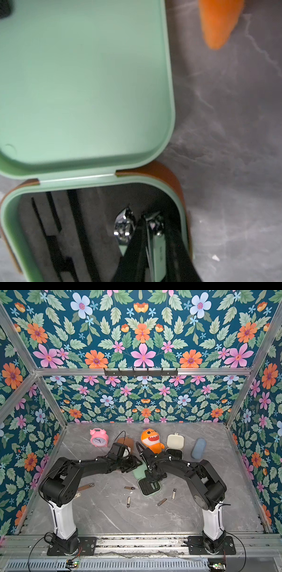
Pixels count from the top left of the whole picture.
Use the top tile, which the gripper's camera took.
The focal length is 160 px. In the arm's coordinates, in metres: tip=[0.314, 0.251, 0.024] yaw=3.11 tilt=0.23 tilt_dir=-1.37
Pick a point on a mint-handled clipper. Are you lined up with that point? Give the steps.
Mint-handled clipper: at (159, 251)
Where the gripper would land: (148, 229)
Gap right in the picture: about 0.007 m
Gap up in the picture: about -0.004 m
Picture right, in the arm's axes = (cos(yaw), sin(yaw)) = (cos(3.11), sin(3.11)) = (-1.000, 0.032)
Picture up, in the arm's axes = (-sin(yaw), cos(yaw)) = (-0.032, -1.000)
Move = gap right * picture right + gap up * picture up = 0.007 * (-1.000, 0.032) + (-0.004) * (-0.032, -1.000) = (-0.007, 0.004) m
Target = tip + move = (0.314, 0.251) + (-0.007, 0.004) = (0.307, 0.255) m
Length of the move = sqrt((-0.007)^2 + 0.004^2) = 0.008 m
Lined up (within 0.02 m)? 0.008 < 0.02, so yes
